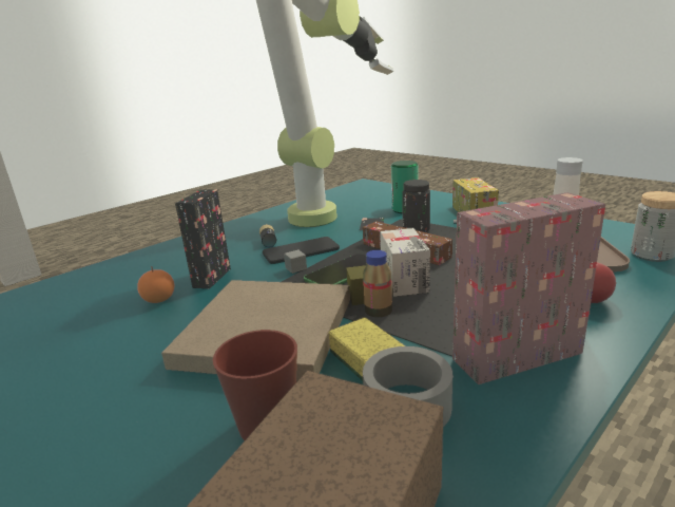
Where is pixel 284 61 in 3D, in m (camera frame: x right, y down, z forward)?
(-0.111, -0.401, 0.995)

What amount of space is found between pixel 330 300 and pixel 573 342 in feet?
1.109

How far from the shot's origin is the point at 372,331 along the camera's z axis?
63.6 cm

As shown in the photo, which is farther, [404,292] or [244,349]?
[404,292]

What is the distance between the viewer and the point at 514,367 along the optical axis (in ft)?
1.908

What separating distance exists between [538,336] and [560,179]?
20.8cm

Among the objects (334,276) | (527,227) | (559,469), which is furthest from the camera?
(334,276)

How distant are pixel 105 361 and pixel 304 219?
0.576 meters

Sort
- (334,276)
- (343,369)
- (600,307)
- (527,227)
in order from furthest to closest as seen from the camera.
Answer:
(334,276) > (600,307) > (343,369) > (527,227)

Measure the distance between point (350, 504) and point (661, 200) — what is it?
0.775m

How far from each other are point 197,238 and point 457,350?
47.9 cm

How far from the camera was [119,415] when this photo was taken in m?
0.565

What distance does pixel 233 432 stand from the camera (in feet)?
1.727

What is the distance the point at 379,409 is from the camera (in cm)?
40.8

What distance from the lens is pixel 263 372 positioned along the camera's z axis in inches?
21.51

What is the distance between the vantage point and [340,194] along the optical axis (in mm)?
1396

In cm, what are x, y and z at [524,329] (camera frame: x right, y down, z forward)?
(22.2, 9.0, 56.5)

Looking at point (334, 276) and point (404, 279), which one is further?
point (334, 276)

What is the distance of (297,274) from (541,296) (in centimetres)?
46.4

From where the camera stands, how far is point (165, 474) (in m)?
0.478

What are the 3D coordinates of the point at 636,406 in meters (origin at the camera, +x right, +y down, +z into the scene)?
(1.098, 0.560, 1.747)

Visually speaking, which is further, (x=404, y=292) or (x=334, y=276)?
(x=334, y=276)

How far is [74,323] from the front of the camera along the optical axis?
78.1cm
